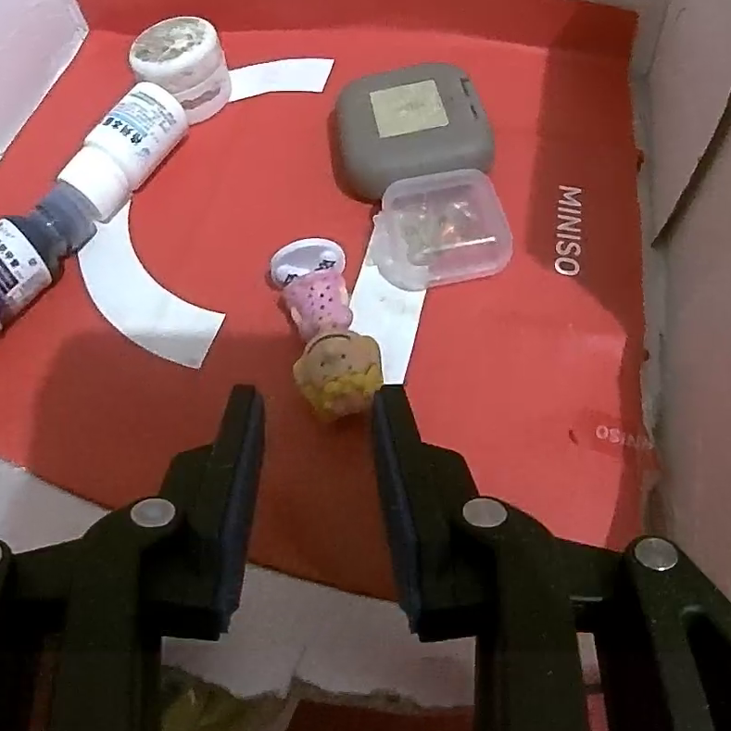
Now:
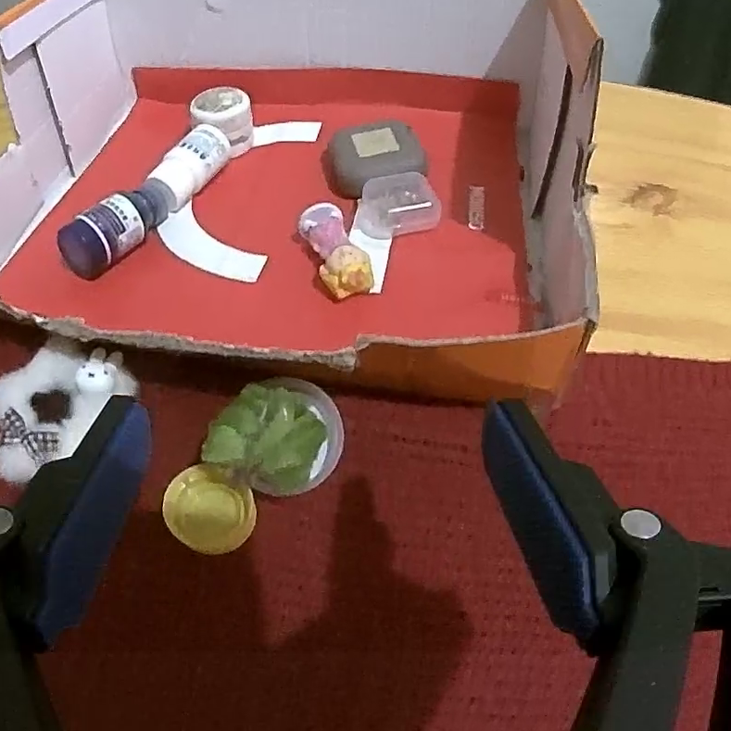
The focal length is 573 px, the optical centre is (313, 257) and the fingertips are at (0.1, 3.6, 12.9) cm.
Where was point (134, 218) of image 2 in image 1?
[30, 260]
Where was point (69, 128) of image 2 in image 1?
out of view
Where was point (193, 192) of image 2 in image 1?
[130, 189]
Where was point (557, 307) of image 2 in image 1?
[686, 470]
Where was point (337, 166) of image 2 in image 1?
[347, 148]
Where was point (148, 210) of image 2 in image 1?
[56, 237]
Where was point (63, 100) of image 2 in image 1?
out of view
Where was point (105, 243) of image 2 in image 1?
out of view
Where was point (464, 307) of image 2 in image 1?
[533, 450]
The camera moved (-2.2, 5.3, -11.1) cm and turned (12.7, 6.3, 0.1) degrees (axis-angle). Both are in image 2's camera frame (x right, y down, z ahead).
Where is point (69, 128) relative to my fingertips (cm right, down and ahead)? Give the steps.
Match in image 1: out of view, so can't triangulate
Estimated depth ≈ 31.9 cm
Right of the camera ≈ -14.8 cm
Down from the camera ≈ -7.8 cm
Offset = (right, down, depth) − fingertips = (-14.8, -7.8, 31.9) − (0.1, 3.6, 12.9) = (-14.9, -11.4, 19.0) cm
Between the fingers? no
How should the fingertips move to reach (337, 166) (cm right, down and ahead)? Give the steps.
Match in image 1: (347, 148)
Lens distortion: small
With the camera's turn undone = (347, 148) rotated by (-12.7, -6.3, -0.1) degrees = (284, 276)
Parallax in y = 276 − 166 = 110 px
Pixels from centre = 276 − 257 = 19 px
Depth = (focal length × move down − pixels from centre × move ahead) / parallax = (573 × 5.3 − 19 × (-11.1)) / 110 = (3036.9 − (-210.9)) / 110 = 3247.8 / 110 = 29.5 cm
Right of the camera = (x − centre x) × depth / focal length = (337 − 313) × 29.5 / 573 = 1.2 cm
Down from the camera = (y − centre y) × depth / focal length = (166 − 257) × 29.5 / 573 = -4.7 cm
Offset = (right, down, depth) − fingertips = (1.2, -4.7, 29.5) − (0.1, 3.6, 12.9) = (1.1, -8.3, 16.6) cm
Between the fingers? no
